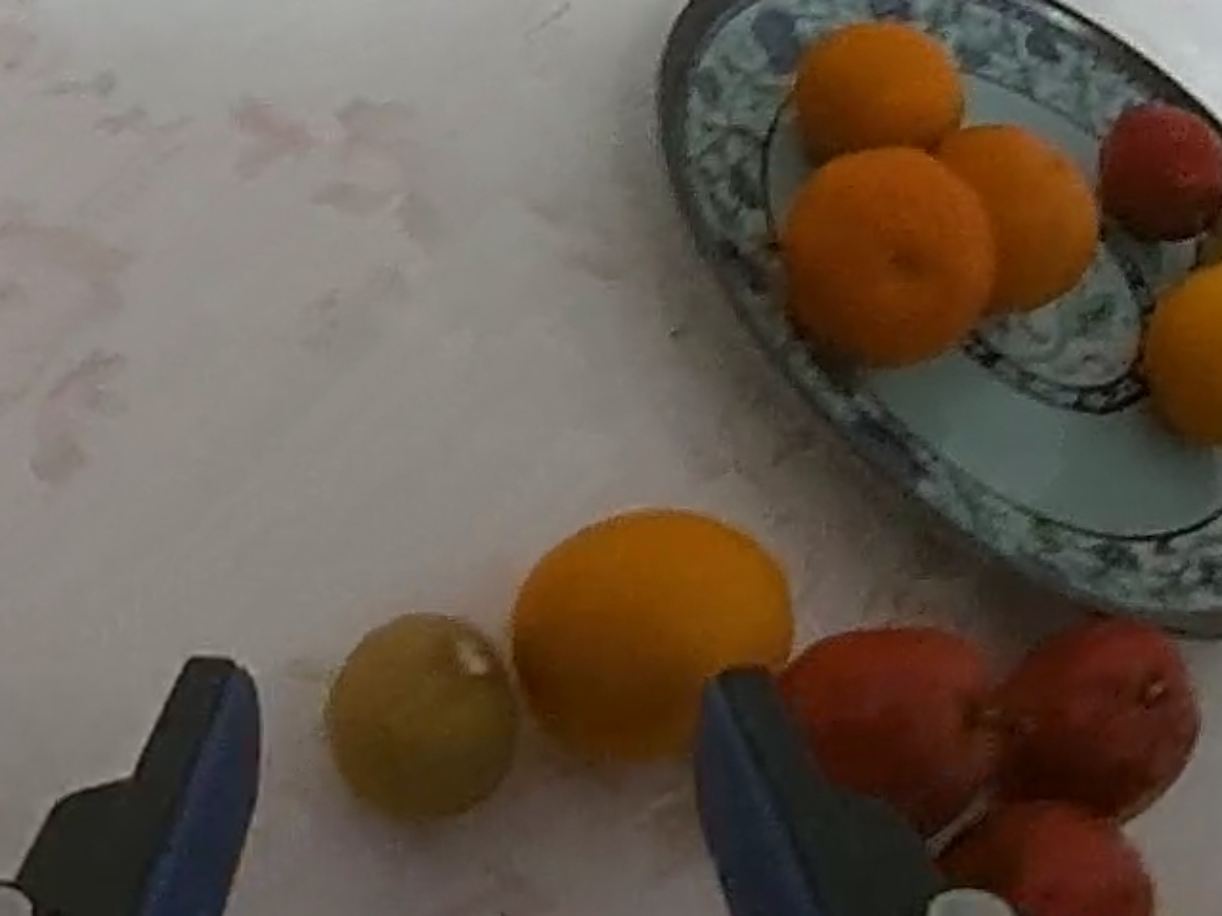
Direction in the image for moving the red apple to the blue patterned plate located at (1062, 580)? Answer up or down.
down
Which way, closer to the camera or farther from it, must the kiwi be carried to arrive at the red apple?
farther
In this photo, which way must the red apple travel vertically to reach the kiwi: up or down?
down
